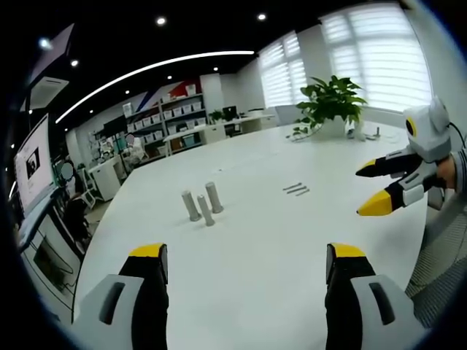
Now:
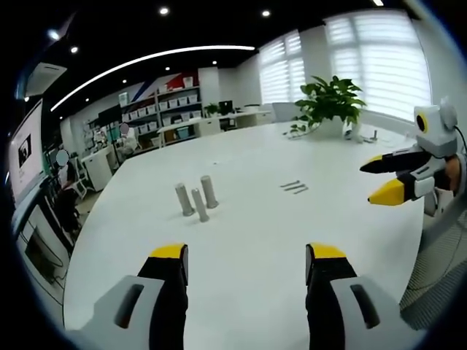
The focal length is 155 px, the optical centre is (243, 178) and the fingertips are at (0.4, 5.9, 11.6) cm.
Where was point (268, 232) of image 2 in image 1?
[272, 235]
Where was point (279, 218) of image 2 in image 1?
[282, 220]
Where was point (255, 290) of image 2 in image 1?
[259, 290]
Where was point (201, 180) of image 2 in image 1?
[206, 187]
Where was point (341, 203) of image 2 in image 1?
[343, 204]
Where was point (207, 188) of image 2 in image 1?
[212, 194]
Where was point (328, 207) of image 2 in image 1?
[330, 208]
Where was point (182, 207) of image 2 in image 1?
[189, 213]
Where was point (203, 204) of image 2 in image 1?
[209, 209]
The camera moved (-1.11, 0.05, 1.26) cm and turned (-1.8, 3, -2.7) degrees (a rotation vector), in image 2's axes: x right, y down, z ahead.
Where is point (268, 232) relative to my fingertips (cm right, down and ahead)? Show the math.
Same point in image 1: (272, 235)
Lens distortion: small
With the camera's turn undone = (272, 235) rotated by (1.8, -3, 2.7) degrees = (261, 230)
Parallax in x = 261 - 268 = -7 px, too small to triangulate
Estimated depth ~ 23.0 cm
Right of the camera ~ 4.0 cm
Down from the camera ~ 8.5 cm
From the fingertips = (right, down, depth) - fingertips = (4.0, 8.5, 23.0) - (0.4, 5.9, 11.6) = (3.6, 2.6, 11.4) cm
Between the fingers? no
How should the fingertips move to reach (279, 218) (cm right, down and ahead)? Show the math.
Same point in image 1: (282, 220)
Lens distortion: small
With the camera's turn undone = (282, 220) rotated by (1.8, -3, 2.7) degrees = (271, 216)
Parallax in x = 271 - 279 = -8 px, too small to triangulate
Estimated depth ~ 25.7 cm
Right of the camera ~ 6.2 cm
Down from the camera ~ 6.9 cm
From the fingertips = (right, down, depth) - fingertips = (6.2, 6.9, 25.7) - (0.4, 5.9, 11.6) = (5.8, 1.0, 14.1) cm
Between the fingers? no
